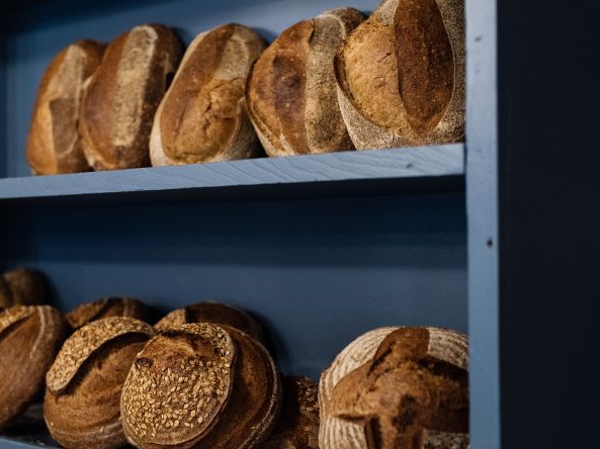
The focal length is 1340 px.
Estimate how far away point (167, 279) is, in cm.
242.5
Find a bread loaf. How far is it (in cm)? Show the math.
Location: (201, 398)
Opposite edges: (124, 429), (274, 368)
Size in the image = sqrt((274 - 124)^2 + (429 - 368)^2) = 162 px
Actual size ≈ 23.1 cm
Distance from the camera = focal length * actual size / size in the image = 1340 * 23.1 / 162 = 191.1 cm
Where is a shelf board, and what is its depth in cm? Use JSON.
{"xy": [200, 179], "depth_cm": 191.0}
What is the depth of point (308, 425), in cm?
196.6
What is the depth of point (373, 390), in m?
1.757
